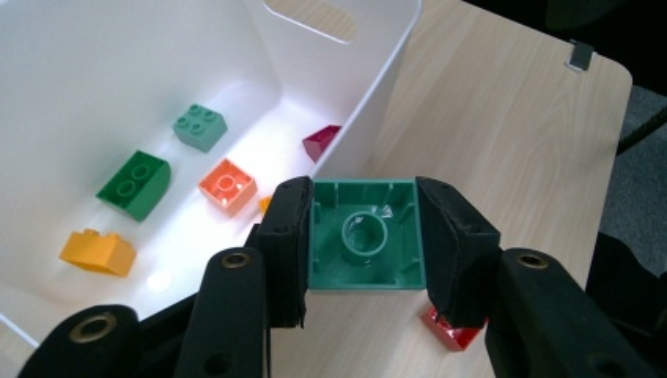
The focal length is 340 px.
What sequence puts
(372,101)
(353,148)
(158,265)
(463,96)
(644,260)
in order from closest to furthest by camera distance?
(372,101) → (353,148) → (158,265) → (463,96) → (644,260)

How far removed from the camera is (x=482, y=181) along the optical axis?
12.18 inches

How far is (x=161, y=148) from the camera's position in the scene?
0.968ft

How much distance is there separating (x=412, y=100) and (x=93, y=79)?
0.895 ft

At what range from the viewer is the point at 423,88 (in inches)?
14.13

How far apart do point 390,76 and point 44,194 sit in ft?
0.773

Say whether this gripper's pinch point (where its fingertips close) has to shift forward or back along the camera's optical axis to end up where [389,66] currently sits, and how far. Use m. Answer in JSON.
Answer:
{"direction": "forward", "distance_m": 0.048}

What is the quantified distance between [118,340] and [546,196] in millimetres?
340

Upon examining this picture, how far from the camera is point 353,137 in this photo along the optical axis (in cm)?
16.8

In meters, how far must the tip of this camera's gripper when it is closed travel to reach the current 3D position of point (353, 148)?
0.078

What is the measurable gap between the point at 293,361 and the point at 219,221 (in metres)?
0.119

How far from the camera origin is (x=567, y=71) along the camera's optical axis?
386 mm

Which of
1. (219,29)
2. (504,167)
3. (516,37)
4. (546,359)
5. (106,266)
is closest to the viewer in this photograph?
(546,359)

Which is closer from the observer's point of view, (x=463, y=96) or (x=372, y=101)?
(x=372, y=101)

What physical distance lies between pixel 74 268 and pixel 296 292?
248mm

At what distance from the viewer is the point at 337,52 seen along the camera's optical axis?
26.3 centimetres

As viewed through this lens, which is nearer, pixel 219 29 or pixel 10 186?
pixel 10 186

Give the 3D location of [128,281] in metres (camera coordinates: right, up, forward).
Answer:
(-0.150, -0.067, 0.247)

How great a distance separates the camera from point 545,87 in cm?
37.1

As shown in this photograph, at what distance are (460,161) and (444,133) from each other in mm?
34

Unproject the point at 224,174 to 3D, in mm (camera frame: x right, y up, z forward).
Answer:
(-86, 12, 270)

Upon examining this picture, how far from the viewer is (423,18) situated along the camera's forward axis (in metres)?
0.416

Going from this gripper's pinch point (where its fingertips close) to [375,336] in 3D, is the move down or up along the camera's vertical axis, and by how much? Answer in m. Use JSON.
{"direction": "down", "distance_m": 0.097}

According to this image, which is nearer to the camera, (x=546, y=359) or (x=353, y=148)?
(x=546, y=359)

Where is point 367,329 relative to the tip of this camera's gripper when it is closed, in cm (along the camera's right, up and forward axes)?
(1.5, -9.4, 13.1)

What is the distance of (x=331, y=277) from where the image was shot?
9.0 cm

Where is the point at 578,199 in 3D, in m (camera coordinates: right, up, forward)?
(0.222, -0.009, 0.307)
